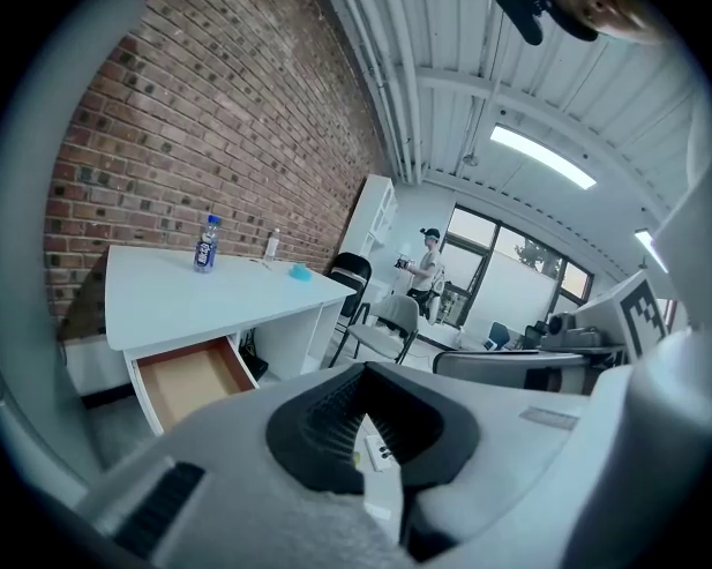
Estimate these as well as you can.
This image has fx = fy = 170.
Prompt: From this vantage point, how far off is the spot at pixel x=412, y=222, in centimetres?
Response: Approximately 281.2 cm.

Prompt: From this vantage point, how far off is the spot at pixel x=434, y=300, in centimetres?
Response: Approximately 227.3 cm.

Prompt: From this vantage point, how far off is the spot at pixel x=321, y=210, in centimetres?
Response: Approximately 142.5 cm.

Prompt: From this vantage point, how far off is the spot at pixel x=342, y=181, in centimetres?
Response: Approximately 150.2 cm.

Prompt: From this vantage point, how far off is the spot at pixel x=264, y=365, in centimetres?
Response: Approximately 109.6 cm.

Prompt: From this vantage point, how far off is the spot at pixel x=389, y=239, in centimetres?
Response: Approximately 289.8 cm.

